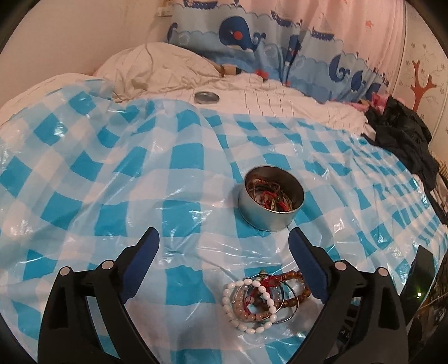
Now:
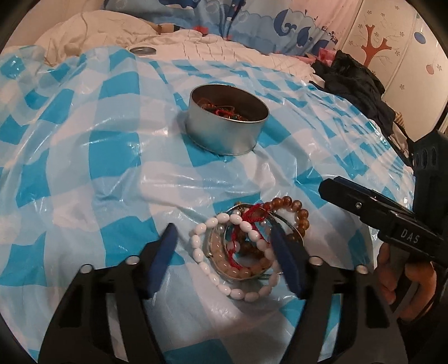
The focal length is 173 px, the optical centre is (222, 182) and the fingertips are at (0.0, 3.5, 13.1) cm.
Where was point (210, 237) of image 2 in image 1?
[237, 291]
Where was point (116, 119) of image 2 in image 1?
[184, 191]
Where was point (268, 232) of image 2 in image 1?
[277, 295]
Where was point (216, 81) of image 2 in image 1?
[270, 152]
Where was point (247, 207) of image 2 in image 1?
[267, 275]
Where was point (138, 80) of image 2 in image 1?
[203, 153]
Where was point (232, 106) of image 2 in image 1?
[278, 184]
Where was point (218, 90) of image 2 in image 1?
[268, 171]
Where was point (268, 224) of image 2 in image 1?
[278, 289]
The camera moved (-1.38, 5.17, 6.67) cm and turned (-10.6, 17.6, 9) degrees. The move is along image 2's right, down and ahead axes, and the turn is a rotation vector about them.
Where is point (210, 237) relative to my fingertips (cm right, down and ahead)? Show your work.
Same point in image 1: (237, 291)
Lens distortion: too large to triangulate
Depth ≈ 12.5 cm
Right of the camera = (x - centre x) * depth / focal length = (210 - 222) * 12.5 / 173 = -0.9 cm
Down from the camera = (y - centre y) * depth / focal length = (237 - 182) * 12.5 / 173 = 4.0 cm
From the fingertips = (right, down, depth) - fingertips = (-0.9, 4.0, 12.5) - (0.0, 3.5, 13.1) = (-0.9, 0.5, -0.6) cm
Between the fingers? yes
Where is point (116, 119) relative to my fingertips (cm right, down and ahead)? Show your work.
Same point in image 1: (184, 191)
Lens distortion: too large to triangulate
Depth ≈ 15.1 cm
Right of the camera ≈ -11.4 cm
Down from the camera ≈ -6.8 cm
From the fingertips = (right, down, depth) - fingertips = (-11.4, -6.8, 15.1) - (0.0, 3.5, 13.1) = (-11.4, -10.3, 2.0) cm
Between the fingers? no
